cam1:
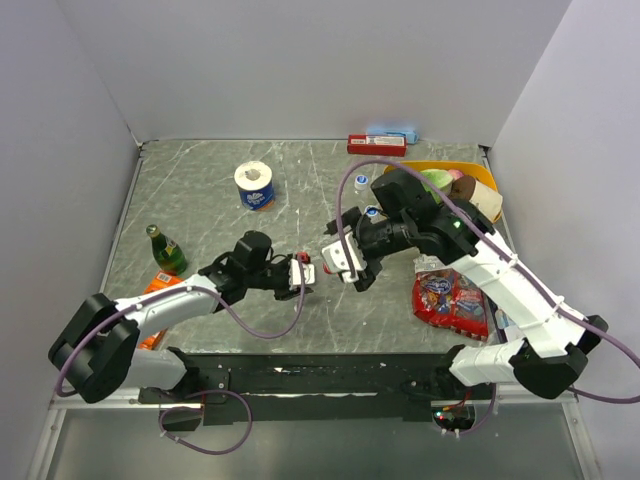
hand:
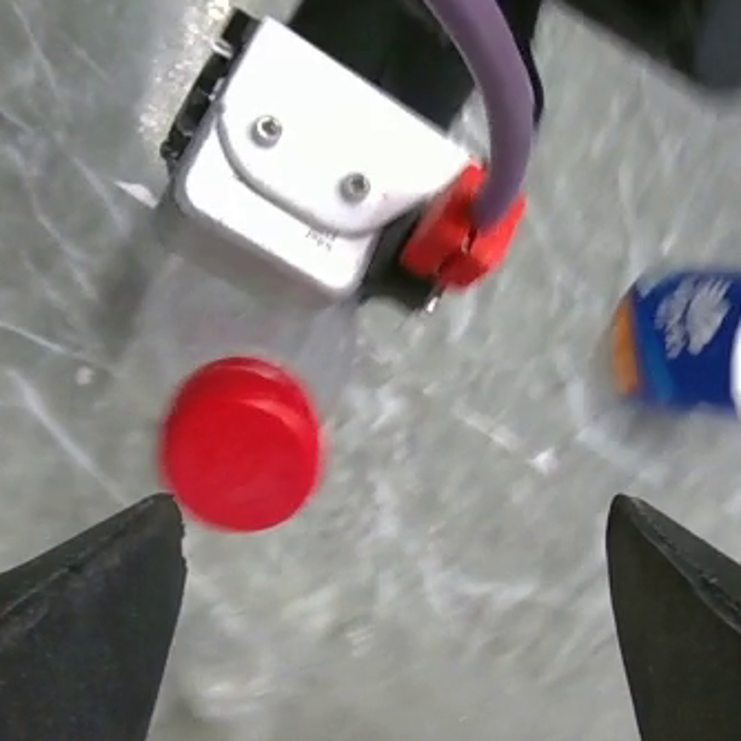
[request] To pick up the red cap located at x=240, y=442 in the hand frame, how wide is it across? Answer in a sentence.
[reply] The width of the red cap located at x=240, y=442 in the hand frame is 3.1 cm.
